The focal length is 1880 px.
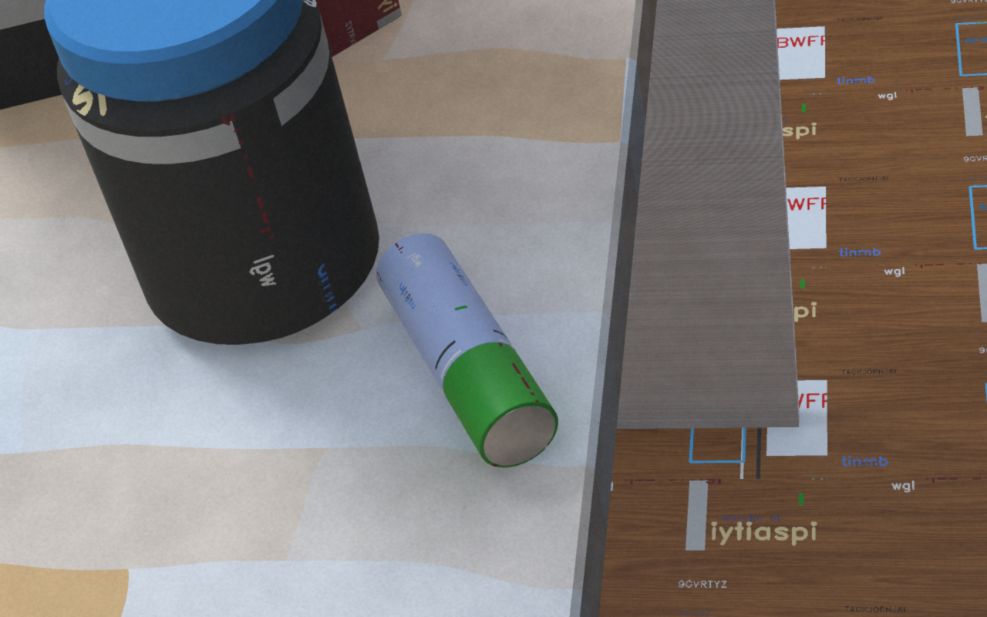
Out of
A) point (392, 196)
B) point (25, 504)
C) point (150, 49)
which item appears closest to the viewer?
point (150, 49)

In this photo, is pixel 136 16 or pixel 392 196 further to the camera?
pixel 392 196

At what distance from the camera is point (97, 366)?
0.507m

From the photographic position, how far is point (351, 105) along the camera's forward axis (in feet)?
1.869

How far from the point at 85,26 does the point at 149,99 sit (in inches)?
0.92

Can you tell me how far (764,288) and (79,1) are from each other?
1.114 m

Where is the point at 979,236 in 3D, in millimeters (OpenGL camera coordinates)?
(457, 68, -1761)

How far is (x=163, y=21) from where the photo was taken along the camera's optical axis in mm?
440

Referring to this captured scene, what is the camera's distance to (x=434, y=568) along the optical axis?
44.2 centimetres

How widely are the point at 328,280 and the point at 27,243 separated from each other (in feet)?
0.358

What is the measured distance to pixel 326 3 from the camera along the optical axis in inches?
22.61

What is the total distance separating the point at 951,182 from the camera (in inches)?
71.57

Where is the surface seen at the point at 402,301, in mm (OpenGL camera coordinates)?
(-24, 2, -483)

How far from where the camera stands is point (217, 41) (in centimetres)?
43.3

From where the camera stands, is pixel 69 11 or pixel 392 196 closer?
pixel 69 11

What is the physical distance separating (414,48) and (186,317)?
136mm

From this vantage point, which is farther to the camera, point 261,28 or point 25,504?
point 25,504

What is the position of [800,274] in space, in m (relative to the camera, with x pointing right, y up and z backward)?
(0.289, 0.032, -1.763)

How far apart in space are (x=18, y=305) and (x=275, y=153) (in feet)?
0.376

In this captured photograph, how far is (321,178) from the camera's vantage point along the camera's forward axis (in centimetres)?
47.4

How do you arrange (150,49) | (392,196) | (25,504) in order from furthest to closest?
(392,196)
(25,504)
(150,49)

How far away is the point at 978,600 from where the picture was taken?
58.42 inches

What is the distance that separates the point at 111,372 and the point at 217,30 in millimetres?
115
